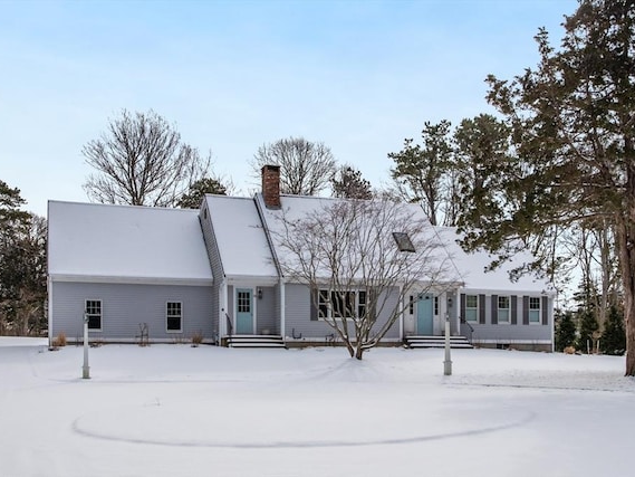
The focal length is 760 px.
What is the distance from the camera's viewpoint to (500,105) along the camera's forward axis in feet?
61.5

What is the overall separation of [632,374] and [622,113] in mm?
6416

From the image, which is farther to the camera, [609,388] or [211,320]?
[211,320]

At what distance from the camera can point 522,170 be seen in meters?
18.6

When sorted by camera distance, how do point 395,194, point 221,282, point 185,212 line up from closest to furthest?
point 221,282
point 185,212
point 395,194

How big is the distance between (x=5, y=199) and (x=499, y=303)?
26.9 m

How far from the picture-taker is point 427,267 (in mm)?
28478

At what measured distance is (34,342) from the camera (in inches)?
1224

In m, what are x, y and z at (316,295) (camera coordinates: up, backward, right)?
(-2.01, -26.95, -0.04)

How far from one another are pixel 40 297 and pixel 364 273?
22.1 metres

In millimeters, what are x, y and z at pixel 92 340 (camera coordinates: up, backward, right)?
(-3448, -26043, -7653)

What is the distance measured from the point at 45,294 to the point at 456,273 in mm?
21595

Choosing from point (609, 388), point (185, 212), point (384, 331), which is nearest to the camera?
point (609, 388)

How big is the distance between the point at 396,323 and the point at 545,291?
5.47 meters

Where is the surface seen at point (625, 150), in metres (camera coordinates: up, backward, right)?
(1.92, -16.61, 6.71)

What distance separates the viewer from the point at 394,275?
2446 cm

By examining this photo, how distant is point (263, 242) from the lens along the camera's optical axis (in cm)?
2819

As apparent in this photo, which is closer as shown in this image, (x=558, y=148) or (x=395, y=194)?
(x=558, y=148)

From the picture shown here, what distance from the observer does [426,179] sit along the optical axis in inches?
1654

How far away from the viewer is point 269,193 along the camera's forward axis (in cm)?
2986

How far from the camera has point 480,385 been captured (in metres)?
17.2

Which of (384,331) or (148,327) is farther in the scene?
(148,327)

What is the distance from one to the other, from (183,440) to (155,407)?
11.5ft
